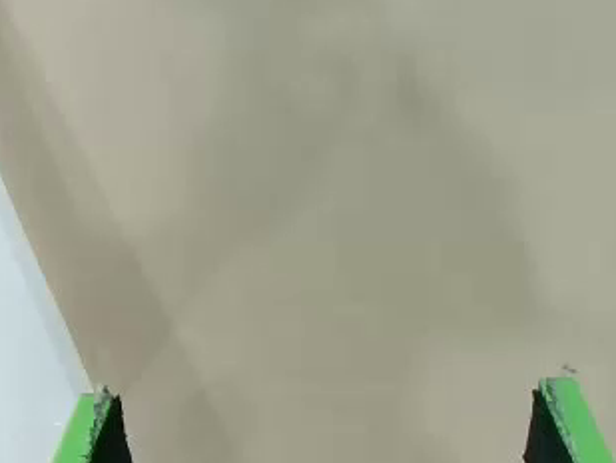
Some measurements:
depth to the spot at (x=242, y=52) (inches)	10.1
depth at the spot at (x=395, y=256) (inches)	9.5
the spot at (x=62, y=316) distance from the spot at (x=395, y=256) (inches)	4.9
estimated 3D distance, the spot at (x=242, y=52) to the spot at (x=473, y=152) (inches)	3.5
